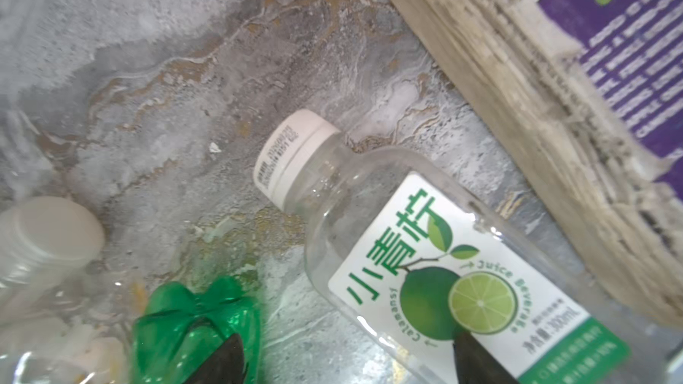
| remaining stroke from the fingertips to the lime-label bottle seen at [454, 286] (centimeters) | 0.7 |
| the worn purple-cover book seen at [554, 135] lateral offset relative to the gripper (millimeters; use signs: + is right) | 75 |
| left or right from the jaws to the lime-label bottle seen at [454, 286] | right |
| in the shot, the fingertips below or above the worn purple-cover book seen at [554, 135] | below |
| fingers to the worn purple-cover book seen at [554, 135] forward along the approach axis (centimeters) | 3.3 |
